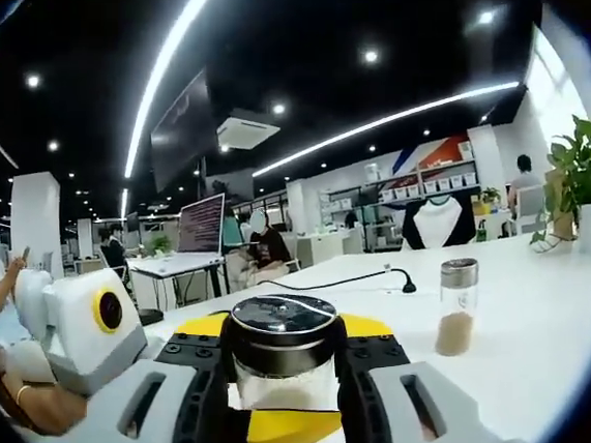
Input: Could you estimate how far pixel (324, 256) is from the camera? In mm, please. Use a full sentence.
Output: Along the camera's viewing axis, pixel (324, 256) is 3636 mm out.
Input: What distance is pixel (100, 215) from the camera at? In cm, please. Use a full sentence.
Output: Pixel (100, 215) is at a depth of 451 cm.
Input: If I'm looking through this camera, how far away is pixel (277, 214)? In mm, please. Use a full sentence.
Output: Pixel (277, 214) has a depth from the camera of 5906 mm.
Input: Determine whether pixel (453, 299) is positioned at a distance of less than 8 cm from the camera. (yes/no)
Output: no
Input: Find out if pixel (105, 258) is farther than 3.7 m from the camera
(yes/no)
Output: no
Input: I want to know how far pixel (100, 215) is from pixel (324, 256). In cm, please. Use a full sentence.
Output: In the real scene, pixel (100, 215) and pixel (324, 256) are separated by 627 cm, point to point.
